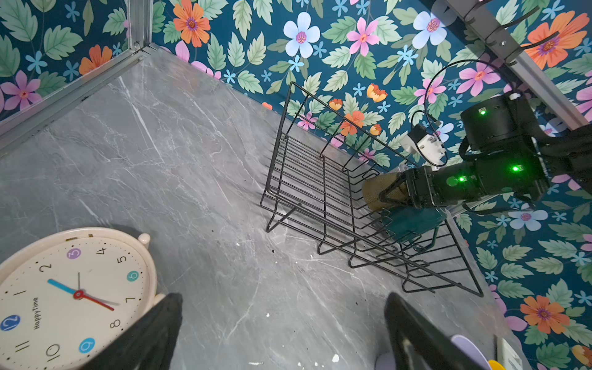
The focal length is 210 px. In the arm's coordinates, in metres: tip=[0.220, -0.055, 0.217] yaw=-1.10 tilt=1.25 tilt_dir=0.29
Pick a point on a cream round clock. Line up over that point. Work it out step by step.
Cream round clock: at (73, 298)
Where the gripper would land: (193, 355)
Offset right in the image ≈ -0.123 m
Offset up in the image ≈ 0.034 m
Image right, in the arm's axes = (cos(yaw), sin(yaw)) = (cos(-1.10), sin(-1.10)) = (0.454, -0.891)
Image up, in the arm's axes = (-sin(yaw), cos(yaw)) = (0.891, 0.454)
Move = offset right * image right + offset up * image up = -0.123 * (0.454, -0.891) + 0.034 * (0.891, 0.454) = (-0.026, 0.125) m
New position = tip + move = (0.220, -0.055) + (-0.026, 0.125) = (0.194, 0.070) m
Distance to move = sqrt((-0.026)^2 + 0.125^2) = 0.128 m
Lined up before moving (within 0.02 m)? 0.128 >= 0.02, so no
